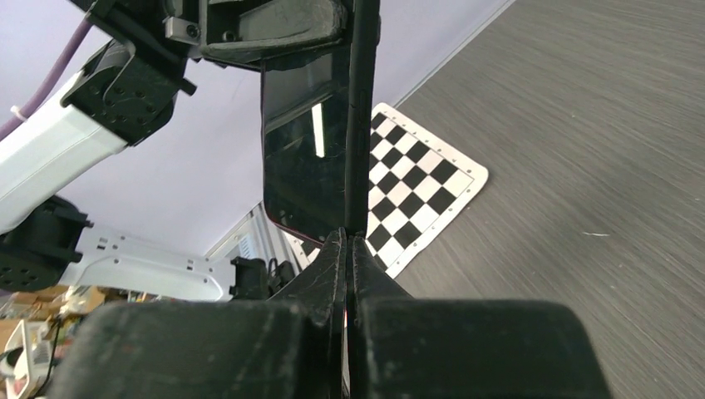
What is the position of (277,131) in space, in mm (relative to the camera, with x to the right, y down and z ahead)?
(-38, -34, 175)

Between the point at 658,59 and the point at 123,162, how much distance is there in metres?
0.865

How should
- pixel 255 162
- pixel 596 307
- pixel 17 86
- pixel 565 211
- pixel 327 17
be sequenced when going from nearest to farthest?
pixel 327 17 → pixel 596 307 → pixel 565 211 → pixel 17 86 → pixel 255 162

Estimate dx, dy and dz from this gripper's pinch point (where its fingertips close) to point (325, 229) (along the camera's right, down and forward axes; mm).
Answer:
(-9, -5, 4)

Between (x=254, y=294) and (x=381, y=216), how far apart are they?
0.776 ft

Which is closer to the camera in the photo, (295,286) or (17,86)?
(295,286)

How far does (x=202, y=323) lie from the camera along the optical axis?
1.31 inches

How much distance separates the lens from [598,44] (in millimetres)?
516

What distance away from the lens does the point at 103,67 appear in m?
0.252

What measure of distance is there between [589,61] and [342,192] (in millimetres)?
542

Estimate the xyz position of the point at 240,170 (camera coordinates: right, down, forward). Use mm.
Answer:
(-249, -66, 784)

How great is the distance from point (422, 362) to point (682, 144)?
0.518 metres

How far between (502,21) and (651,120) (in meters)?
0.341

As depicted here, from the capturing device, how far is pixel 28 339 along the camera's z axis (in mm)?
2228

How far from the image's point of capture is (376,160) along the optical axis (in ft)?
2.243

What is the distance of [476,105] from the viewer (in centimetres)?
59.8

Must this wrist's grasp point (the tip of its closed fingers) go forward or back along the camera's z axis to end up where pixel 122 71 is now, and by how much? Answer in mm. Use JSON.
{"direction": "forward", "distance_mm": 100}

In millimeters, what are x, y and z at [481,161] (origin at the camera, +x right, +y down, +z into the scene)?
(192, -59, 543)

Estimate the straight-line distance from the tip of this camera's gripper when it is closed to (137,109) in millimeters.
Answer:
224

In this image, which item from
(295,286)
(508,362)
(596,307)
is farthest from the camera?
(596,307)

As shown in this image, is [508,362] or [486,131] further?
[486,131]

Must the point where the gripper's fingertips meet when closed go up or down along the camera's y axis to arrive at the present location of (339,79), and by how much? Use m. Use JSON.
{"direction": "up", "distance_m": 0.064}

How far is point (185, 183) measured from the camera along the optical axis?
0.755 meters

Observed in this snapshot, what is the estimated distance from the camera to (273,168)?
0.591ft

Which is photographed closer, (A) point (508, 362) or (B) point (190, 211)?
(A) point (508, 362)

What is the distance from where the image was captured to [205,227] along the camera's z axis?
84.4 centimetres

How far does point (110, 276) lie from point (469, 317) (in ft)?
1.591
